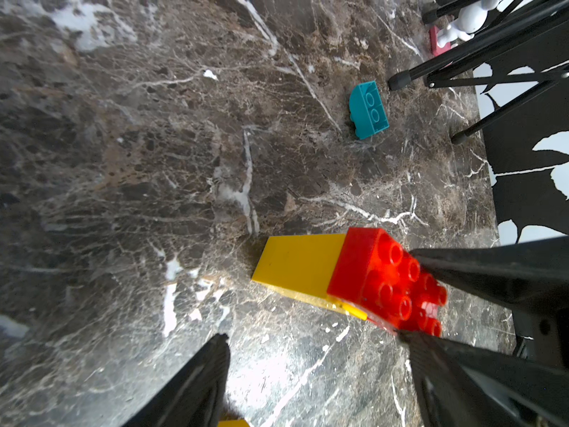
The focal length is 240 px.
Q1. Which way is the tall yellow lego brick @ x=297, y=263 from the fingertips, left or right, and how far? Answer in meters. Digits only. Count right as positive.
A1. -0.011

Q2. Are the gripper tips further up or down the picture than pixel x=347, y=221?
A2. down

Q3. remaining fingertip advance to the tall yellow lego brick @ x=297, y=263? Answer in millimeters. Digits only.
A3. 46

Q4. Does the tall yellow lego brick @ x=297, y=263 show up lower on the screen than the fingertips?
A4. no

